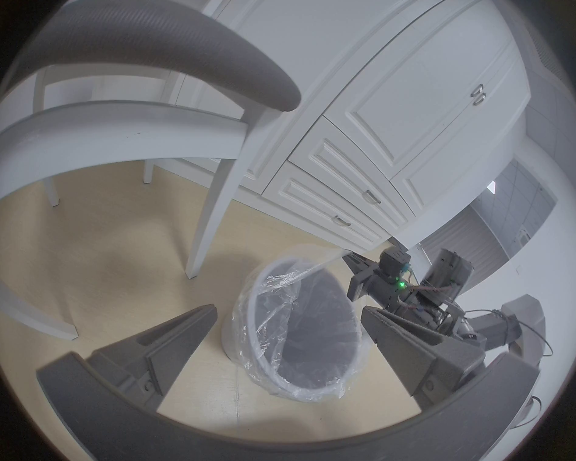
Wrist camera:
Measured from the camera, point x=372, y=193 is 24 inches away.
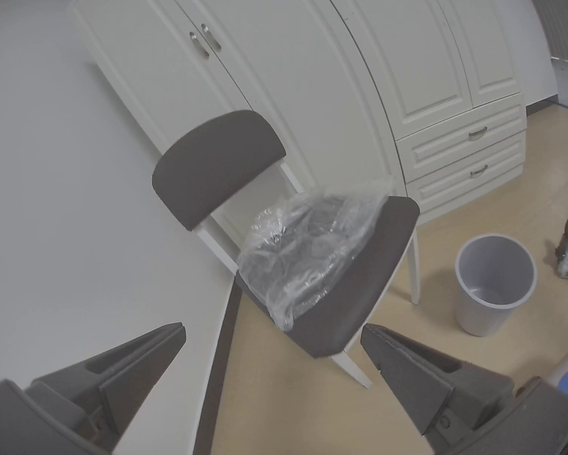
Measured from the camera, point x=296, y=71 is 20 inches away.
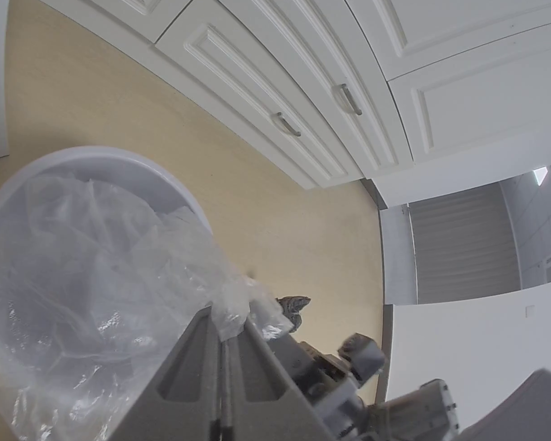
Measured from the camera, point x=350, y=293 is 53 inches away.
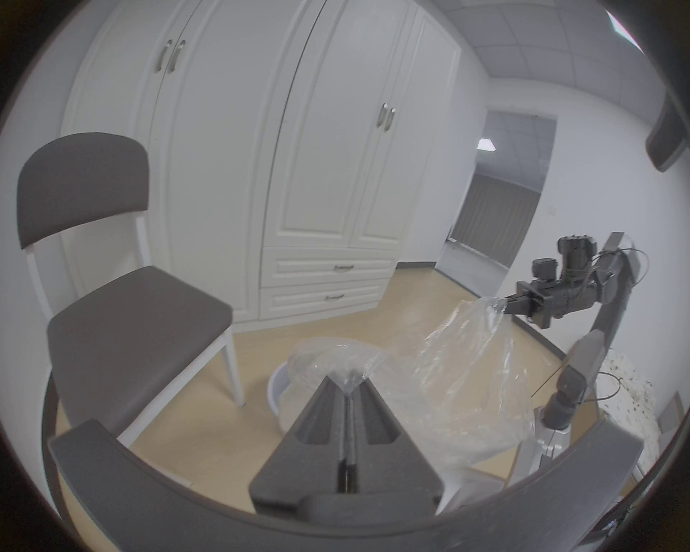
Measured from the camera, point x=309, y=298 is 36 inches away.
